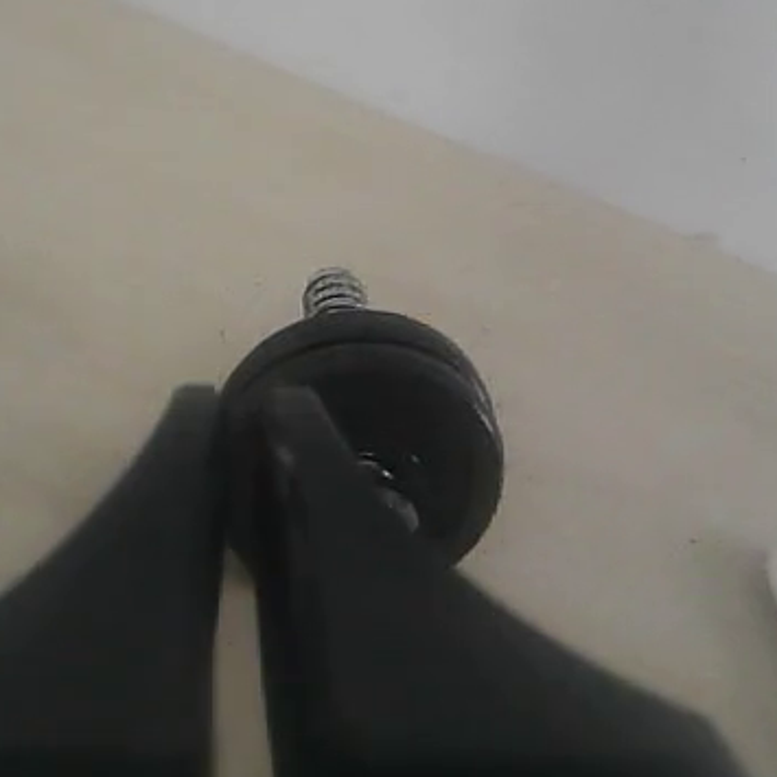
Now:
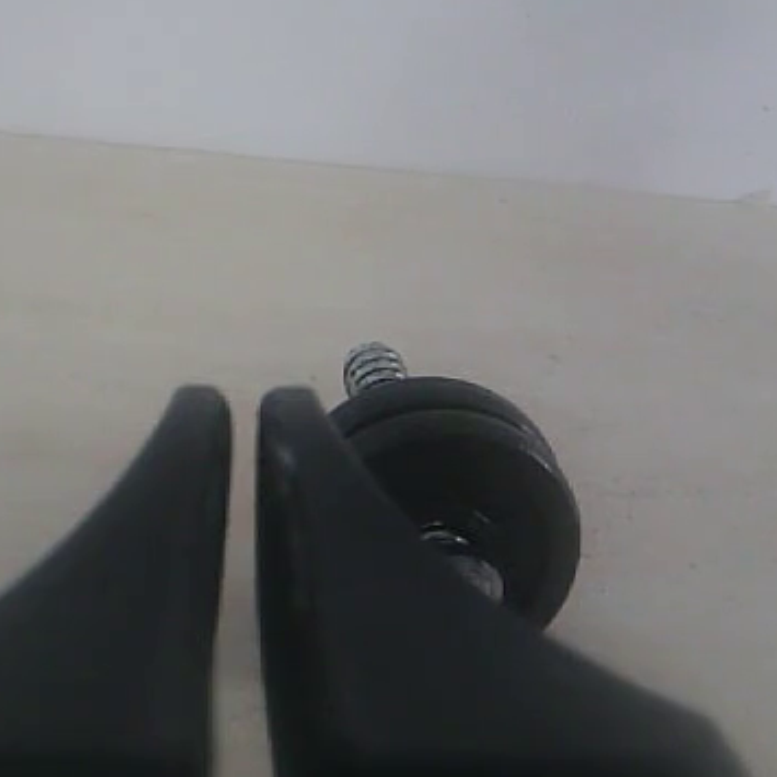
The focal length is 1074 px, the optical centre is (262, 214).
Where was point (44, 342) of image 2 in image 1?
[6, 169]
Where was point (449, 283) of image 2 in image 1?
[408, 232]
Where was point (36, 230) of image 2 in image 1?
[19, 58]
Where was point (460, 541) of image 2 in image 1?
[387, 475]
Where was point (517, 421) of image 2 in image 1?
[471, 376]
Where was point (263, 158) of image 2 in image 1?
[258, 58]
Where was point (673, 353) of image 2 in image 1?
[597, 358]
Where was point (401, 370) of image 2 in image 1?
[362, 301]
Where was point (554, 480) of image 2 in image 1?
[493, 440]
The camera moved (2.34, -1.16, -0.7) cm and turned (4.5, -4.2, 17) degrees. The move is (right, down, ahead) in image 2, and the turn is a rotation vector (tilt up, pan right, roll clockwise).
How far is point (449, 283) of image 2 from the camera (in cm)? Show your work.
Same point in image 1: (408, 232)
Lens distortion: small
Corrected for the turn = (408, 232) rotated by (-4.5, 4.2, -17) degrees = (500, 260)
Shift in x = 500 - 449 = 51 px
Pixels from centre = 500 - 262 = 238 px
Depth = (focal length * move right - pixels from centre * move ahead) / shift = (1074 * 2.34 - 238 * (-0.7)) / 51 = (2513.16 - (-166.6)) / 51 = 2679.76 / 51 = 52.5 cm
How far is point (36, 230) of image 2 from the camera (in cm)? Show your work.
Same point in image 1: (19, 58)
Lens distortion: small
Corrected for the turn = (19, 58) rotated by (-4.5, 4.2, -17) degrees = (79, 208)
Shift in x = 79 - 36 = 43 px
Pixels from centre = 79 - 262 = -183 px
Depth = (focal length * move right - pixels from centre * move ahead) / shift = (1074 * 2.34 - (-183) * (-0.7)) / 43 = (2513.16 - 128.1) / 43 = 2385.06 / 43 = 55.5 cm
